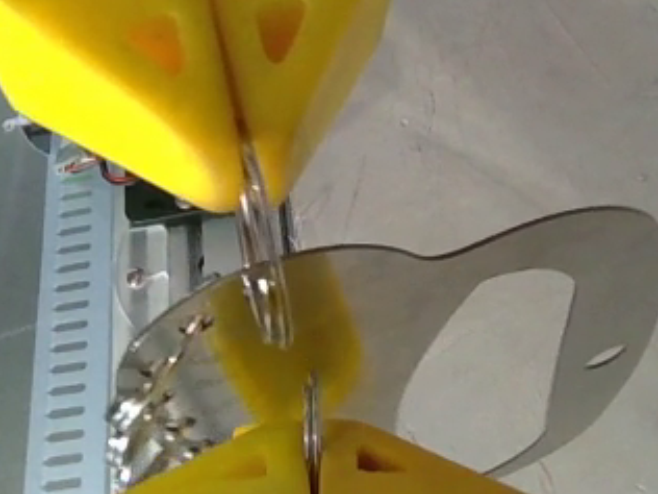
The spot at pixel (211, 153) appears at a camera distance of 0.076 metres.
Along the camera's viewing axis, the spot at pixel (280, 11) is 0.076 metres out.
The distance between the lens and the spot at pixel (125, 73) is 0.073 metres.
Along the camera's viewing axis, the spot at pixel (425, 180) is 0.423 metres out.
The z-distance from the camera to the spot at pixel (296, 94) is 0.077 metres.
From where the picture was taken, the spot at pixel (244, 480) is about 0.079 metres away.
